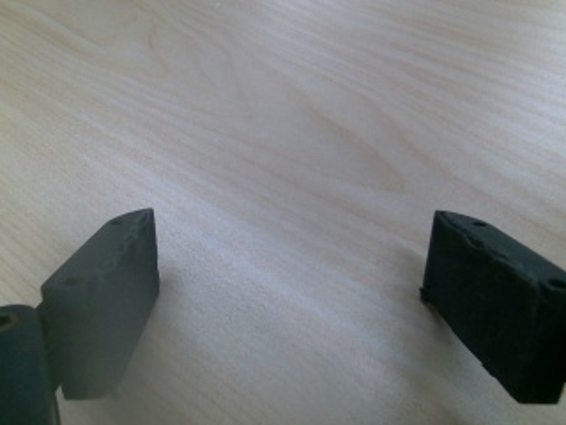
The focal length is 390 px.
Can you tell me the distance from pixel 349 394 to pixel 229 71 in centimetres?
11.7

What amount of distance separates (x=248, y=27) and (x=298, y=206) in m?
0.088

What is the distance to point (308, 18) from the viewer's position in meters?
0.164

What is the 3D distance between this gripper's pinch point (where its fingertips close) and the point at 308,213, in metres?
0.010

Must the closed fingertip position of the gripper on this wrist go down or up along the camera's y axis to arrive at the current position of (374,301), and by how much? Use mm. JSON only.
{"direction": "down", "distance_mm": 18}

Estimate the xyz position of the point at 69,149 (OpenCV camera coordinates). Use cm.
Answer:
(-7.2, -2.1, 12.4)

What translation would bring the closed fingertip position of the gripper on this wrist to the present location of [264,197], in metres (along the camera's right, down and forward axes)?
(-0.007, -0.011, 0.007)

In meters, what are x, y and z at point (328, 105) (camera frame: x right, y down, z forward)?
(0.016, -0.039, 0.140)

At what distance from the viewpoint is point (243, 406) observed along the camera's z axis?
0.297 feet

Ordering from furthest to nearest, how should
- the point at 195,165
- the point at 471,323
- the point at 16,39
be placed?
the point at 16,39, the point at 195,165, the point at 471,323

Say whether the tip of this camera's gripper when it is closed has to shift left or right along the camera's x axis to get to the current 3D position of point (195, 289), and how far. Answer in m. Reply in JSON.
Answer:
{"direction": "left", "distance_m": 0.025}

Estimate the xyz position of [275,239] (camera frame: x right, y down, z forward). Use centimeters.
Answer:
(-0.3, 0.8, 11.2)

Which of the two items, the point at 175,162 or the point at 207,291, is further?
the point at 175,162

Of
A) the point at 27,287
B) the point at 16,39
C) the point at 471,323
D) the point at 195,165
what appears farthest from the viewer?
the point at 16,39

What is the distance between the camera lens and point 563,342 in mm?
65

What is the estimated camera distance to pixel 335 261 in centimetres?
11.0

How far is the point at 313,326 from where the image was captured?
0.331 feet

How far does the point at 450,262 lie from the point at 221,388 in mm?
60

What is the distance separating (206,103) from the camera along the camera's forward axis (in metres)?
0.137

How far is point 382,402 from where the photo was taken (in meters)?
0.093

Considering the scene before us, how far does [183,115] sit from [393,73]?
81 millimetres

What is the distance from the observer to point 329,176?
124 mm

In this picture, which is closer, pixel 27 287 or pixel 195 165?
pixel 27 287

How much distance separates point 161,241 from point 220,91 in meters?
0.063

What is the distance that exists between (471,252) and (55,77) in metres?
0.151

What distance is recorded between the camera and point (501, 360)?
0.072 m

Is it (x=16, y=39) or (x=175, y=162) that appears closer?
(x=175, y=162)
